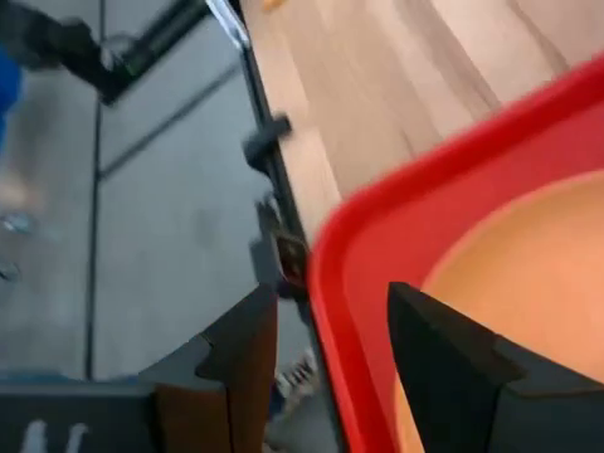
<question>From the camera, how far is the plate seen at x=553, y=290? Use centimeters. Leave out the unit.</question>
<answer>24.3</answer>
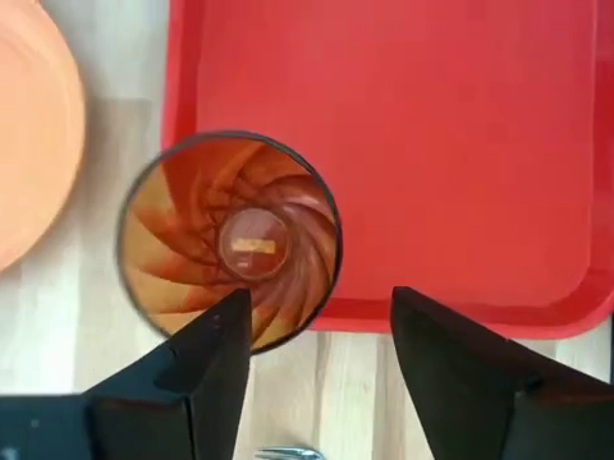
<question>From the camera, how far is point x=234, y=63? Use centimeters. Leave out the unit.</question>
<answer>31.4</answer>
